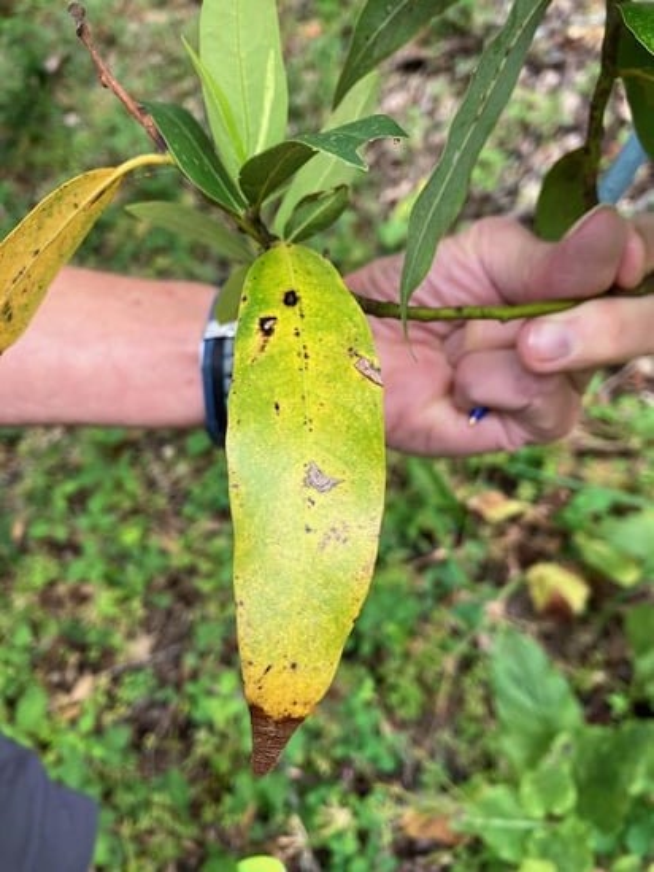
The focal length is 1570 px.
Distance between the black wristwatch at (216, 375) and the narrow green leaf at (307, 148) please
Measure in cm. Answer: Approx. 36.2 centimetres.
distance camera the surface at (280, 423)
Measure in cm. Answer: Approx. 37.8 centimetres.
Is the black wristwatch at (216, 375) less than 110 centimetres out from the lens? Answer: Yep.
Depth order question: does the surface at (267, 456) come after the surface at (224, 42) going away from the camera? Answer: Nope.
